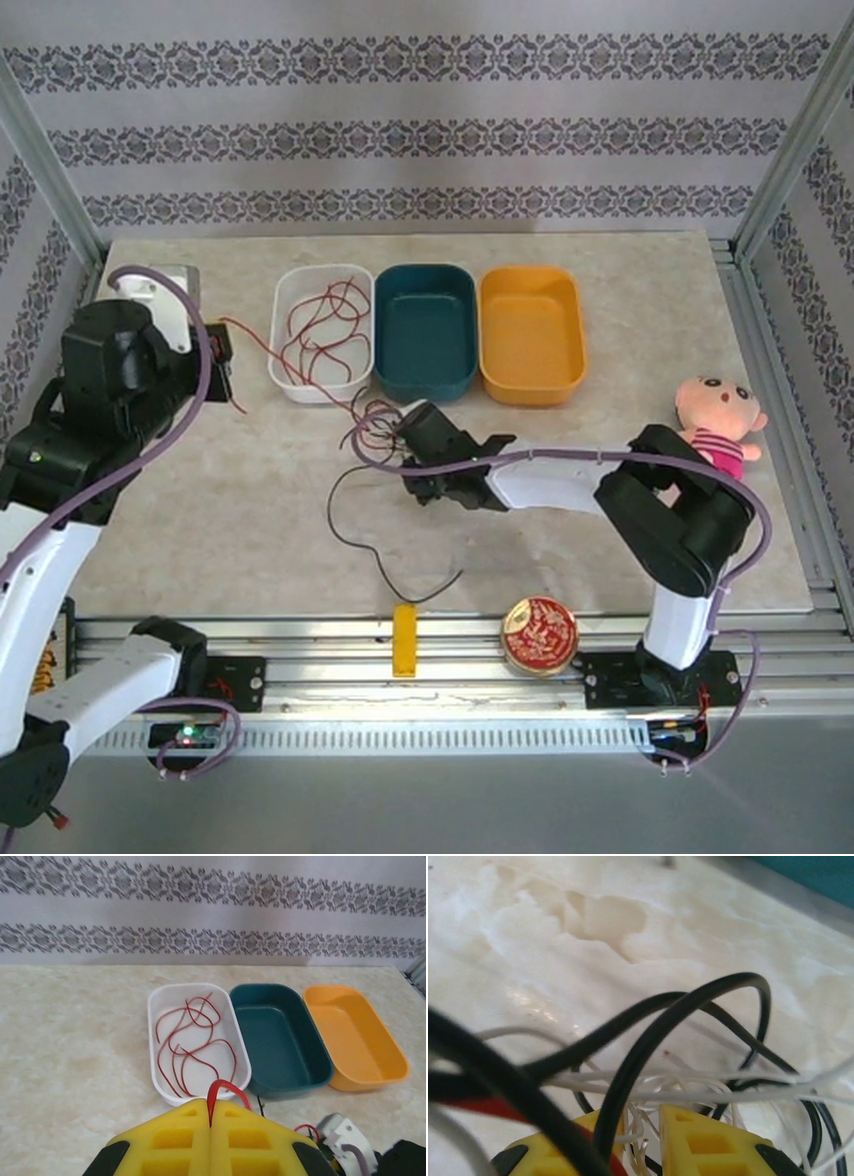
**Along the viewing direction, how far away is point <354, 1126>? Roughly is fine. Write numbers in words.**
Thirty-two centimetres

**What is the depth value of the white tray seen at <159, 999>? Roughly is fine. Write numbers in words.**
Fifty-four centimetres

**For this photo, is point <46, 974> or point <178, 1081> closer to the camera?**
Point <178, 1081>

